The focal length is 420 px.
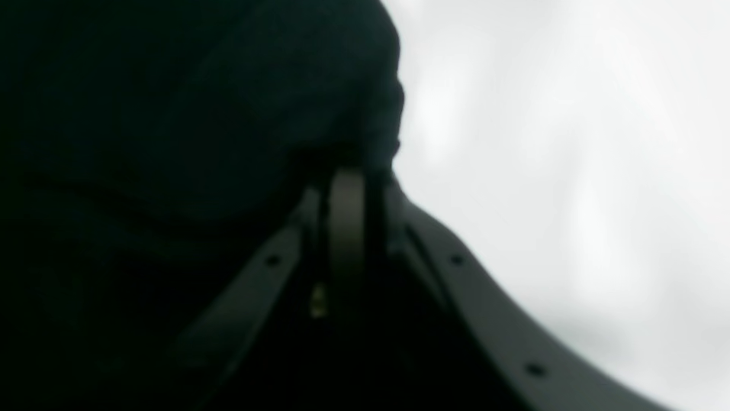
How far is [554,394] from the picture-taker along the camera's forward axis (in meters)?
0.052

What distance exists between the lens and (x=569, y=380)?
0.054 meters

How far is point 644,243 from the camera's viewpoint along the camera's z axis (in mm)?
179

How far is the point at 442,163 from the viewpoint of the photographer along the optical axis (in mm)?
185

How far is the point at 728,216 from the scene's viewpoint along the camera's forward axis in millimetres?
176

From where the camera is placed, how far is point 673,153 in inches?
7.12

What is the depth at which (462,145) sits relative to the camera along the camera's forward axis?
185 millimetres

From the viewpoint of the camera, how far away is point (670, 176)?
18.0 cm
